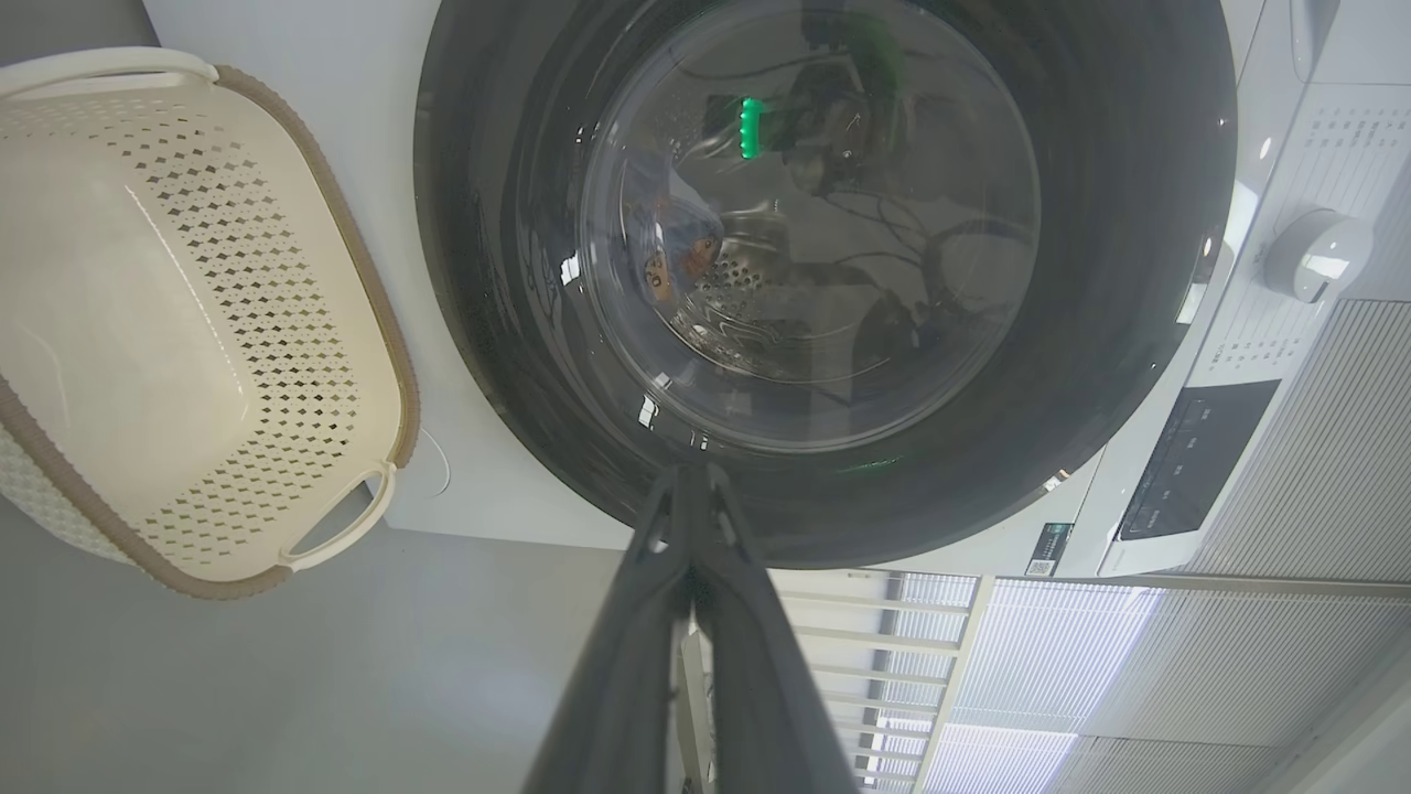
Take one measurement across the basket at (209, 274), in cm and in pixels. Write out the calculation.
Real span ≈ 29.6 cm
Opposite edges: (209, 64), (209, 598)
Apparent span = 598 − 64 = 534 px
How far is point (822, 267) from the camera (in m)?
0.353
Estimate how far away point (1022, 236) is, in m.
0.309
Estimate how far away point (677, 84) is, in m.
0.318
